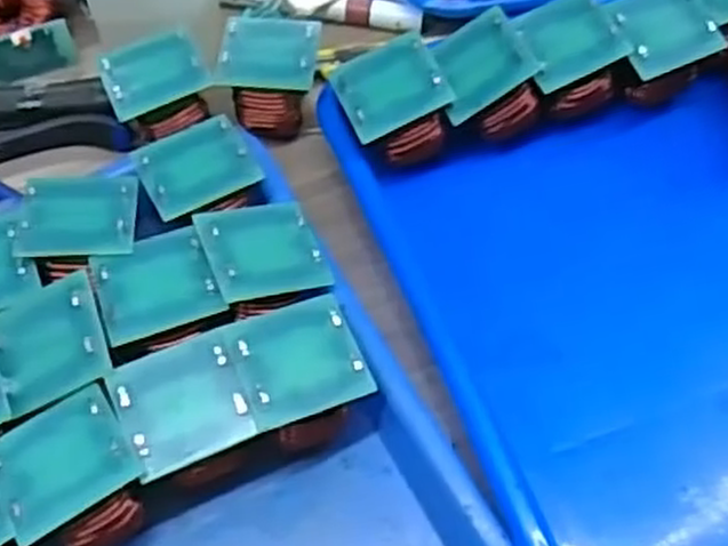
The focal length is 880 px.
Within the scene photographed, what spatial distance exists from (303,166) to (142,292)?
127mm

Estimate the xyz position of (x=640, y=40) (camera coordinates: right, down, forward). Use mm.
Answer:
(131, -110, 414)

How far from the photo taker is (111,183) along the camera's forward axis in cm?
38.6

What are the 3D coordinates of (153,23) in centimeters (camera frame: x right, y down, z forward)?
(-10.4, -12.3, 43.7)

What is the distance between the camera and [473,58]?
1.347 feet

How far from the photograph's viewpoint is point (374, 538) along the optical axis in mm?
346

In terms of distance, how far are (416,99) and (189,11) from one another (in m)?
0.12

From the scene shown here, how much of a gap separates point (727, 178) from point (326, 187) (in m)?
0.20

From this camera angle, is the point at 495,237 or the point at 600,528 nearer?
the point at 600,528

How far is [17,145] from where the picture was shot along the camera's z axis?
1.486 feet

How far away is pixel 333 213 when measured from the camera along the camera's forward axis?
43.8 cm

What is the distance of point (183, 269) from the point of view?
14.29 inches

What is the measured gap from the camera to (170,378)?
1.090 feet

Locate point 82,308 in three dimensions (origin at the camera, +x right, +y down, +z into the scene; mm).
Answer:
(-108, 14, 342)

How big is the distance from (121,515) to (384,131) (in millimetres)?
196

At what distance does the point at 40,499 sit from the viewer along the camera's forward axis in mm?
312

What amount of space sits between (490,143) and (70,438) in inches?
9.33

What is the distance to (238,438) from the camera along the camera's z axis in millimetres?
327
